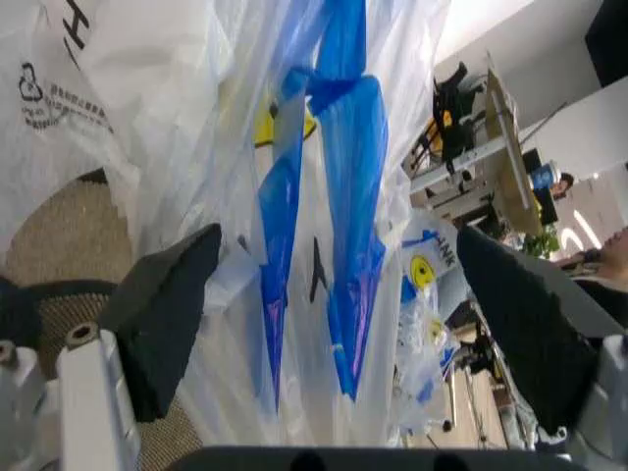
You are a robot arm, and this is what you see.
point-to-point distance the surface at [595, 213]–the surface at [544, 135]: 1.18 meters
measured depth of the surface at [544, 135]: 4.32 meters
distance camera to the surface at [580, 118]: 4.30 meters
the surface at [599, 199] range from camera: 4.48 meters
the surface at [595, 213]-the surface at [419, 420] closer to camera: The surface at [419, 420]
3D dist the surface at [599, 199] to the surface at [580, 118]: 0.94 meters
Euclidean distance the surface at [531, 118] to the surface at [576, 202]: 1.16 meters
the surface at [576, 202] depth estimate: 4.62 meters
